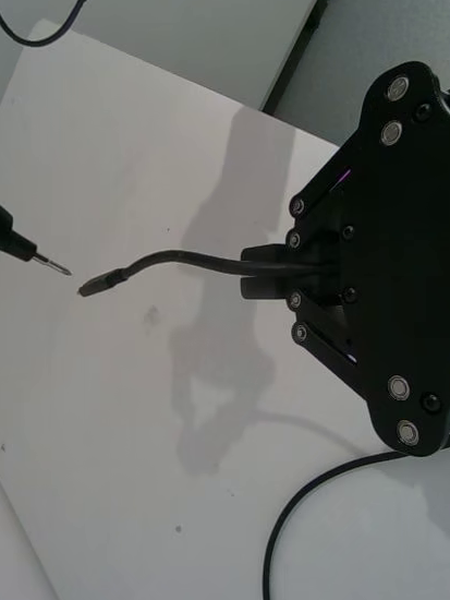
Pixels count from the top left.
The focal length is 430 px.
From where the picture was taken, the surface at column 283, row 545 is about 31.1 cm away.
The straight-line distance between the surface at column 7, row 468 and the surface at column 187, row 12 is 90.2 cm.
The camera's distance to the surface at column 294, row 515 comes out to 30.8 cm.
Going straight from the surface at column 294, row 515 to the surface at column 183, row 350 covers 15.6 cm.
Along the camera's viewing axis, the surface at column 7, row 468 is 51.8 cm out.
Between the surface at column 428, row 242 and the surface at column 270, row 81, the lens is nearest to the surface at column 428, row 242.
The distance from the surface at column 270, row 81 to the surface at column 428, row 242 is 124.9 cm.
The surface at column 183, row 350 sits 38.0 cm from the camera.
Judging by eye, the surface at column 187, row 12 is 87.9 cm from the camera.
